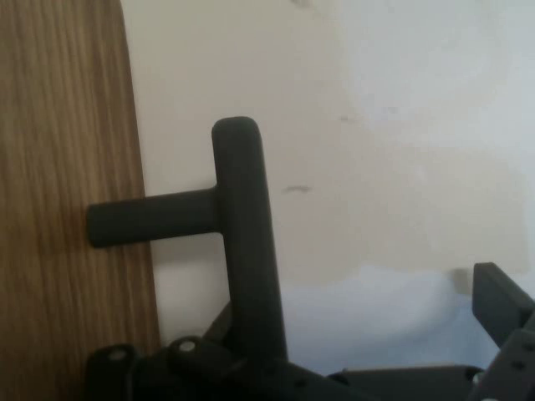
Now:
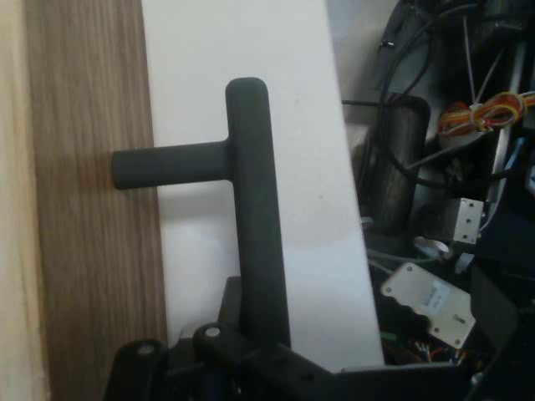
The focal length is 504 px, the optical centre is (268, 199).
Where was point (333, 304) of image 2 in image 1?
out of view
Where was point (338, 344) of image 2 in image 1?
out of view
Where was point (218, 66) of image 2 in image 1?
out of view
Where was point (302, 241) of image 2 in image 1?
out of view
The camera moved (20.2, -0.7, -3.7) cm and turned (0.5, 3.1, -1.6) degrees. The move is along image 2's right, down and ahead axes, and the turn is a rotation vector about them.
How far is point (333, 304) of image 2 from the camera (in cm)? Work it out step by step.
Same point in image 1: out of view, so can't triangulate
Estimated depth: about 23.5 cm
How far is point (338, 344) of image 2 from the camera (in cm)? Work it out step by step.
Same point in image 1: out of view, so can't triangulate
Estimated depth: about 23.3 cm
